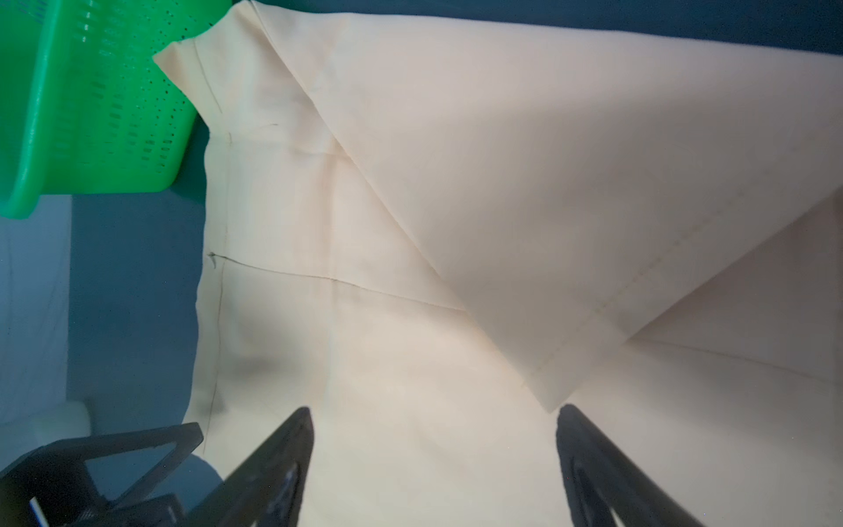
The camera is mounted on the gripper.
Seen from the hand camera, aiming at the green basket at pixel <95, 116> calls for a shift up.
The fingertips would come level with the cloth at pixel <478, 191> after a forward move of 8.7 cm.
The forward offset of the green basket at pixel <95, 116> from the gripper's fingertips along the tool axis is 17.6 cm.
The sideways correction needed to align the end effector with the green basket at pixel <95, 116> is 24.2 cm left.
The side-to-side move that centers the gripper on the cloth at pixel <478, 191> is 2.6 cm right.
The up/down offset of the cloth at pixel <478, 191> from the tool axis, in the tool frame, is 4.7 cm up.
